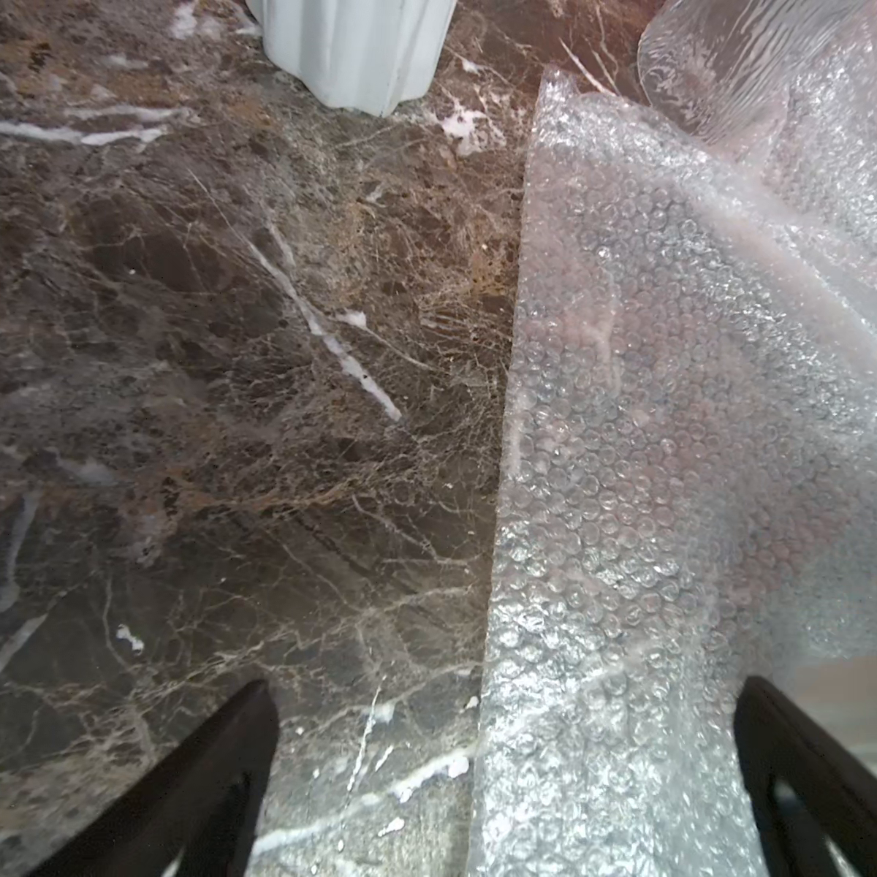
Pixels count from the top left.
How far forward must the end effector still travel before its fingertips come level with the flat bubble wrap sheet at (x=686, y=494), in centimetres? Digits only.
15.1

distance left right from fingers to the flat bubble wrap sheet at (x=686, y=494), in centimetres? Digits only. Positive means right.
+9.6

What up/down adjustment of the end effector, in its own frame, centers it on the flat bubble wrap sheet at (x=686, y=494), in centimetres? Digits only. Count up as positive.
-5.7

